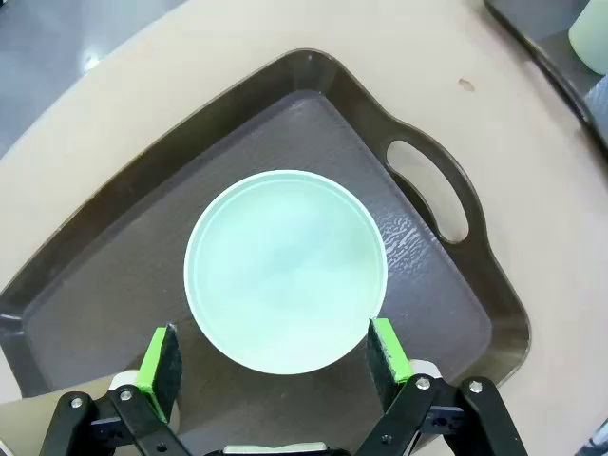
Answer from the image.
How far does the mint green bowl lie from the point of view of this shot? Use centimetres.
19.6
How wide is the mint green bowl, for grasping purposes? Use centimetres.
11.3
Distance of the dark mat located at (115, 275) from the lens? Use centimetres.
25.0
